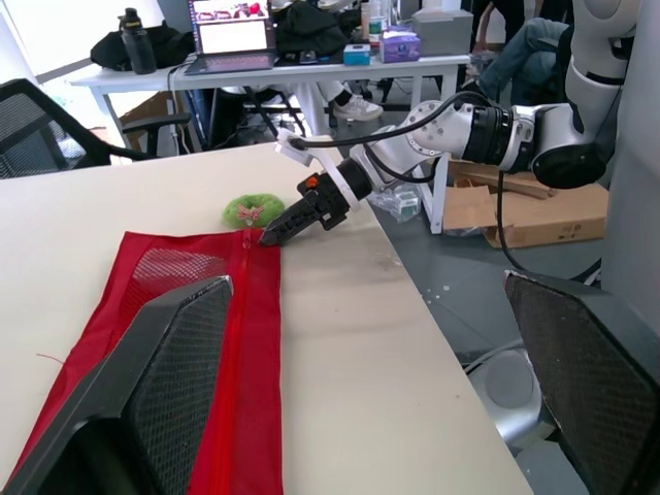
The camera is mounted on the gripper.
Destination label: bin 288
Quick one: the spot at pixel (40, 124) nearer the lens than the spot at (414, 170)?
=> no
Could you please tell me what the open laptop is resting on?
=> The white desk in the background
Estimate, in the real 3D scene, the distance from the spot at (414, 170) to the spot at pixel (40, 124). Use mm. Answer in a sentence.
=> The vector from the spot at (414, 170) to the spot at pixel (40, 124) has a length of 1057 mm.
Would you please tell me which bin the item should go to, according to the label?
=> Bin 288
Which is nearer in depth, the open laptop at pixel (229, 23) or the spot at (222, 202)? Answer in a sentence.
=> Of the open laptop at pixel (229, 23) and the spot at (222, 202), the shallower in depth is the spot at (222, 202).
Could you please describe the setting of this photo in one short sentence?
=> It is an indoor workspace that looks like a lab or office, with pale tables and robot equipment.
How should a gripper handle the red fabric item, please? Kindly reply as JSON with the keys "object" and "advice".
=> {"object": "red fabric item", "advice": "Pinch an edge gently and lift slowly so that the fabric does not snag or tear."}
